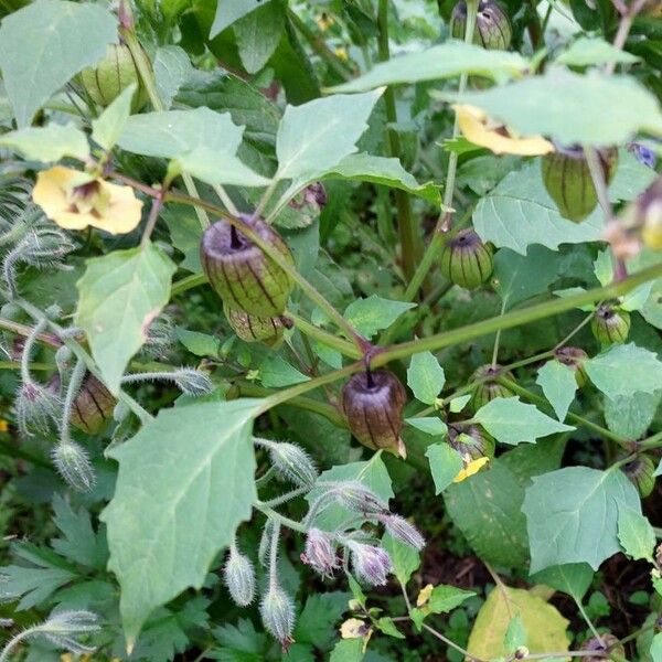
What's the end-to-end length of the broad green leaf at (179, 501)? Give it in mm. 69 mm end to end.
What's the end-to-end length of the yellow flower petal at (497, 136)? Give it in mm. 26 mm end to end.
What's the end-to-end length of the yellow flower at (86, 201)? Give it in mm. 29 mm end to end.
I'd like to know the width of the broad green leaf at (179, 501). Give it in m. It measures about 0.040 m.
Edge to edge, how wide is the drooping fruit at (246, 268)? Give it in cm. Something like 2.4 cm.
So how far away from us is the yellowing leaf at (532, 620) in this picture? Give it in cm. The yellowing leaf at (532, 620) sits about 51.8 cm away.
